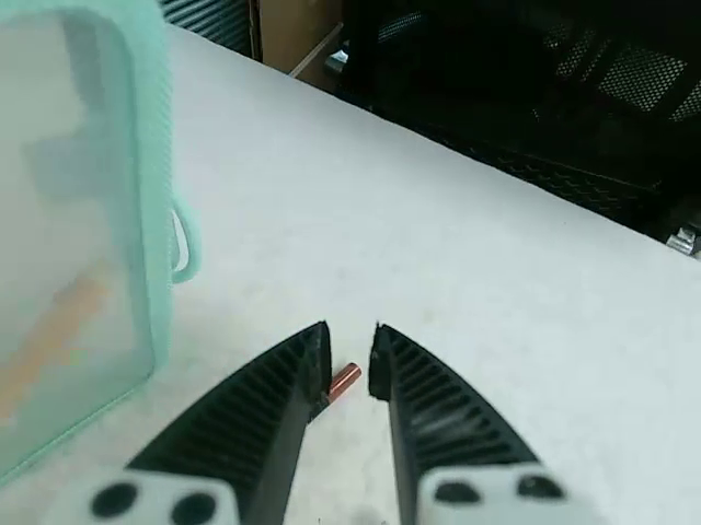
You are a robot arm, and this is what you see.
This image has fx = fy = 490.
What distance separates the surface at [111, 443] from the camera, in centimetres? 22.2 centimetres.
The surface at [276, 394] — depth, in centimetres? 10.6 centimetres.
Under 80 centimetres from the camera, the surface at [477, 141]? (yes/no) Yes.
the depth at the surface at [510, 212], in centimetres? 36.7 centimetres.
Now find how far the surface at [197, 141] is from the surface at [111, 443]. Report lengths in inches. 8.3 inches.
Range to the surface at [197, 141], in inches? 13.8 inches.
